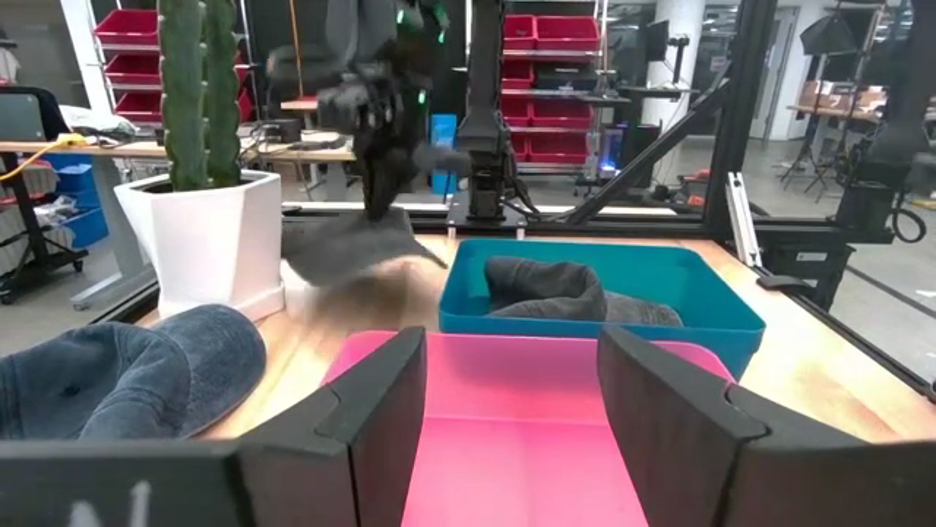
Question: Suppose the stitched brim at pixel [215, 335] gets flicked horizontally so it leaves the picture as soon as possible. Does it go left or right?
Answer: left

Question: If this photo were rotated 180 degrees, would the stitched brim end up left of centre?
Answer: no

